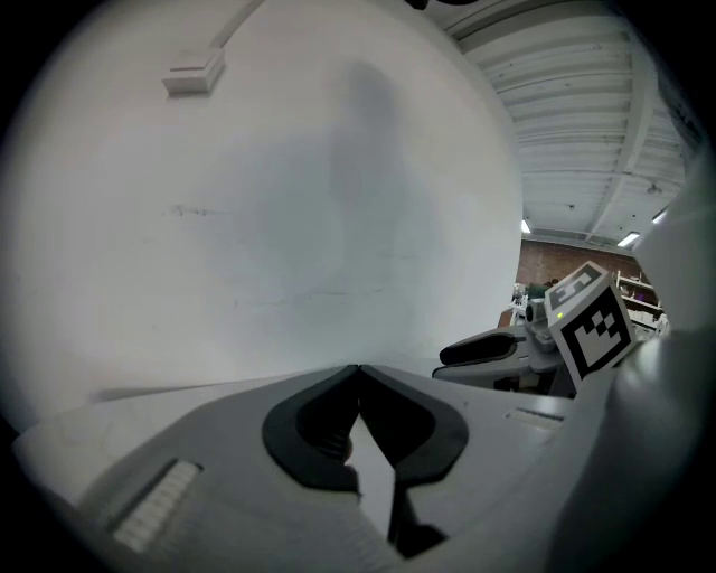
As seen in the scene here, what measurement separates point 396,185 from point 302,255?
269mm

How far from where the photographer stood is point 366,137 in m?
0.291

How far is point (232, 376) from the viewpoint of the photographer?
261mm

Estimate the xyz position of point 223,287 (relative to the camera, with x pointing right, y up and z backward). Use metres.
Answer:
(-0.215, -0.004, -0.233)

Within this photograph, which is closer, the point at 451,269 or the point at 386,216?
the point at 386,216

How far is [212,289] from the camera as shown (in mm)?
224

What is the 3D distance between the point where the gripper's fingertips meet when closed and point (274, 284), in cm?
22.9

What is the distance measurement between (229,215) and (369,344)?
0.397 m

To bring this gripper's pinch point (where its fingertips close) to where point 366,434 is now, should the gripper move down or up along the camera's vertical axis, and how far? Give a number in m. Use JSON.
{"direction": "down", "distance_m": 0.178}

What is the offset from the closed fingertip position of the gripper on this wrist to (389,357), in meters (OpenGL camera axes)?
(0.089, -0.157, -0.350)

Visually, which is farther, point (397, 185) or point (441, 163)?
point (441, 163)

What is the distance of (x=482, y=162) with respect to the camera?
1.803 ft

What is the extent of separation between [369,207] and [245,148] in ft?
0.834

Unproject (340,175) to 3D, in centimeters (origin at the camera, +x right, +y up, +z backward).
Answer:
(-2.9, 21.0, -28.8)

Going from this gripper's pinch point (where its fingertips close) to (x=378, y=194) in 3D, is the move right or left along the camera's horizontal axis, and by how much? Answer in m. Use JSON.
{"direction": "right", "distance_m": 0.041}

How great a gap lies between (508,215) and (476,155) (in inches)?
21.99

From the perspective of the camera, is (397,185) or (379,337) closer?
(397,185)

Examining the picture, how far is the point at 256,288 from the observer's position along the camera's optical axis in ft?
0.858

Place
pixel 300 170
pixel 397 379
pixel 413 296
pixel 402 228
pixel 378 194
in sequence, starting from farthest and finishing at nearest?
pixel 413 296 > pixel 402 228 > pixel 378 194 > pixel 300 170 > pixel 397 379

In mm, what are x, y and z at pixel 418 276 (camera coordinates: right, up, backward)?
(174, 22, -451)

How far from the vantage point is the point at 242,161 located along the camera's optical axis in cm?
20.4

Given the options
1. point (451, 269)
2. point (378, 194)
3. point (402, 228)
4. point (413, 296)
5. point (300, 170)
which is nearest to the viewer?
point (300, 170)

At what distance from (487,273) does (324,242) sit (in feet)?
2.712

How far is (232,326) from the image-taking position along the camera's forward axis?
25.0 cm

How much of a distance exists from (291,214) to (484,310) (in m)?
1.023

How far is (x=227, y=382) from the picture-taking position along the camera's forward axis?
257mm

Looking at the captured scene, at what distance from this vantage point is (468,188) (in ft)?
1.668
